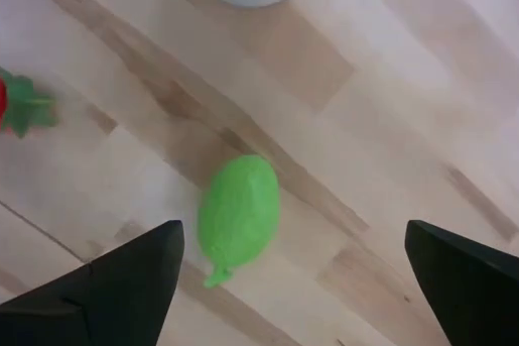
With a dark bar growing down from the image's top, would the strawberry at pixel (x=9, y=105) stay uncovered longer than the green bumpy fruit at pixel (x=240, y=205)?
no
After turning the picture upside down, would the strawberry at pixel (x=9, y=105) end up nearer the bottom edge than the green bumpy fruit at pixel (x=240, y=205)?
yes
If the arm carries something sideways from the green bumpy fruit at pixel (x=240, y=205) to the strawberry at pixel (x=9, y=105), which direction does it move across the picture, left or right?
left
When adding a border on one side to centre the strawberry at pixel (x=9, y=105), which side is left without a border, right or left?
right
